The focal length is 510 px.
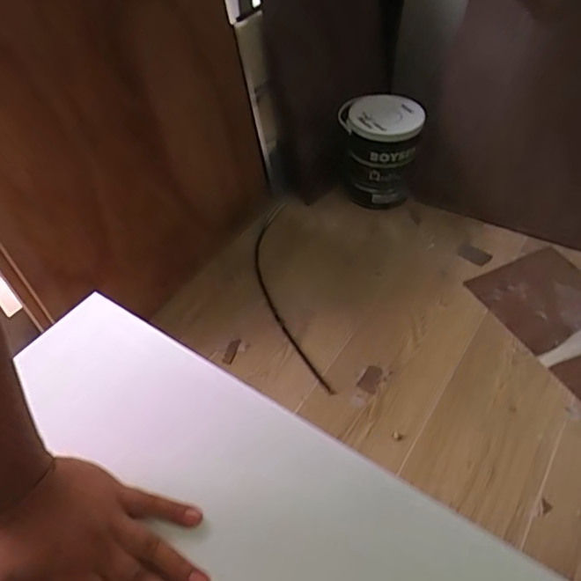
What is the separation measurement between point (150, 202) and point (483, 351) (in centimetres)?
69.2

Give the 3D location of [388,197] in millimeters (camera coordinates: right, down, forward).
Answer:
(241, -228, 1259)

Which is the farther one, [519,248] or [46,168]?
[519,248]

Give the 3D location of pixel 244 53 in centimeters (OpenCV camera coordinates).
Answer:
(-10.2, -52.5, 113.3)

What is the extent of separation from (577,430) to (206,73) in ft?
3.336

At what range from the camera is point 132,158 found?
890 mm

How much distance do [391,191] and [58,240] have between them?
2.499 feet

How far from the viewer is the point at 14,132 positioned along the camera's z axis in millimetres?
746

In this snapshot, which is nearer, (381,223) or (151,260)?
(151,260)

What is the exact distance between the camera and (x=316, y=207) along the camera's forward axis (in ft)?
4.396

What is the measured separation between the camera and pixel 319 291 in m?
1.162

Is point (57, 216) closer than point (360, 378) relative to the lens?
Yes

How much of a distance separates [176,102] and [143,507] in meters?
0.965

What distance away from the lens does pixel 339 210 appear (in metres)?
1.330

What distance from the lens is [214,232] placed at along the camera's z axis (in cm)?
115.7

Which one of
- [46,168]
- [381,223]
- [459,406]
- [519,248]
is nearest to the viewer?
[46,168]

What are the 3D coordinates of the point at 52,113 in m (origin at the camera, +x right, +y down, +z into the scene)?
(-0.364, -0.270, 0.782)

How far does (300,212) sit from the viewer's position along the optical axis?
1.319 metres

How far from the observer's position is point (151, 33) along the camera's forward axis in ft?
3.567

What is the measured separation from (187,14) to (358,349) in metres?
0.772

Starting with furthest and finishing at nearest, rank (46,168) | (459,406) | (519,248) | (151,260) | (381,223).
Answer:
1. (381,223)
2. (519,248)
3. (151,260)
4. (459,406)
5. (46,168)

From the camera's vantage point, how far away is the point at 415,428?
87.5 cm

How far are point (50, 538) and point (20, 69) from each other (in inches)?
26.09
